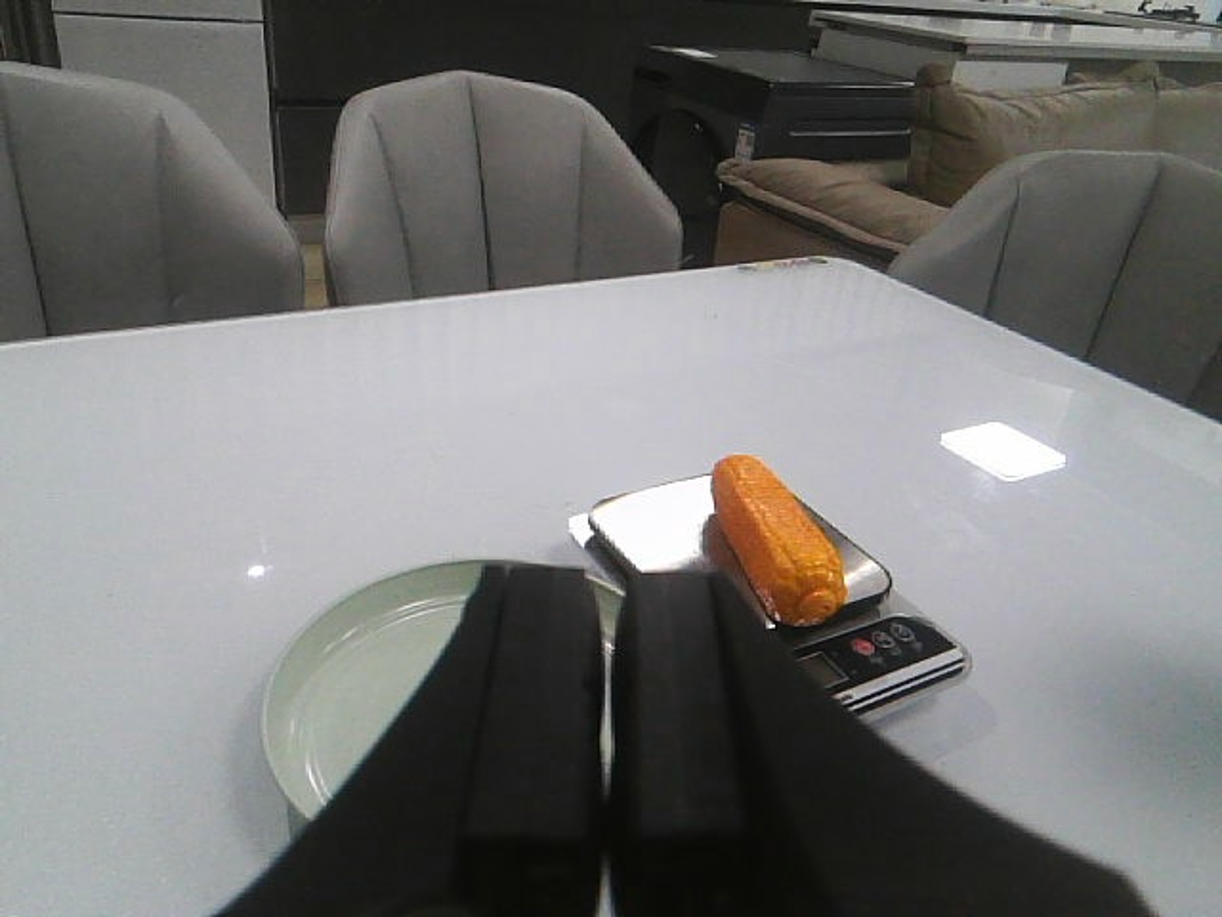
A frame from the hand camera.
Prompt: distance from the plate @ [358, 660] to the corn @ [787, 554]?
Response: 22.2 centimeters

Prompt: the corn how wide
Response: 4.4 centimeters

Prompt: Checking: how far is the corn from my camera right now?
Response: 47.7 centimeters

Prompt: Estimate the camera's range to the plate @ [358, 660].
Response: 46.8 centimeters

